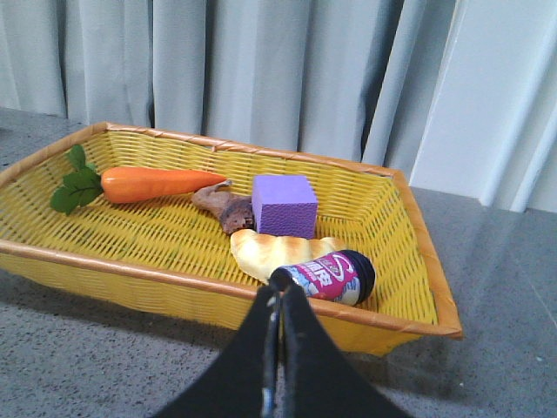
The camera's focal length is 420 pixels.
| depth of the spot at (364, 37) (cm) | 61 |
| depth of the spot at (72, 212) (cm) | 45 |
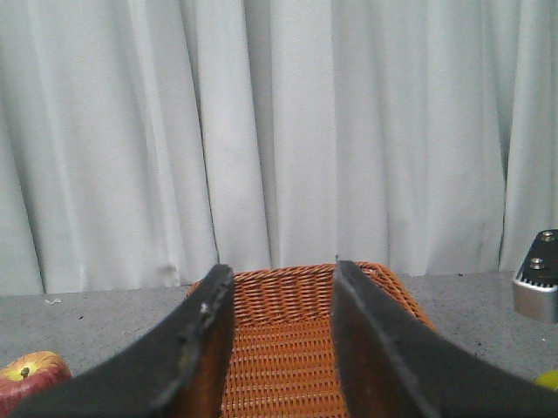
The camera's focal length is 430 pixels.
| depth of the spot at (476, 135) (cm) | 60 |
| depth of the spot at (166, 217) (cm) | 65 |
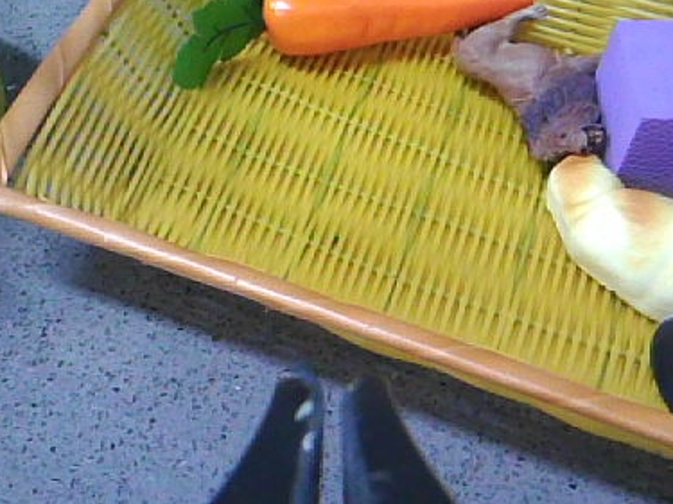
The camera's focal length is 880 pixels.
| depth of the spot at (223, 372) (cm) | 35 |
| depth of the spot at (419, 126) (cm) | 43 |
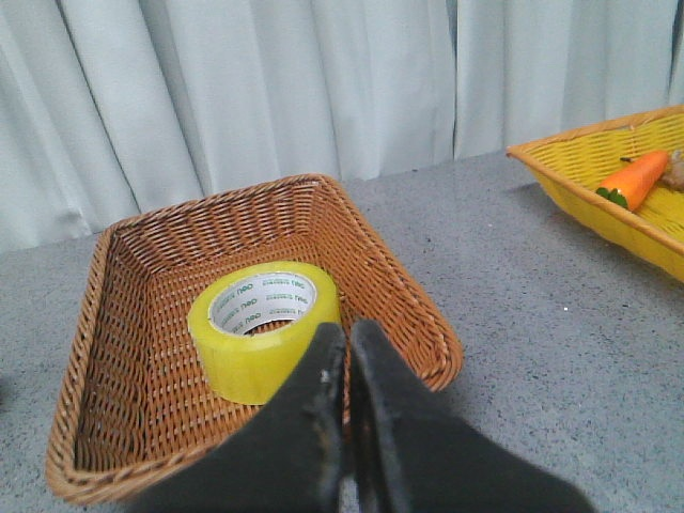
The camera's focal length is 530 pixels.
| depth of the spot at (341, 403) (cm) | 9 |
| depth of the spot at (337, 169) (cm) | 71 |
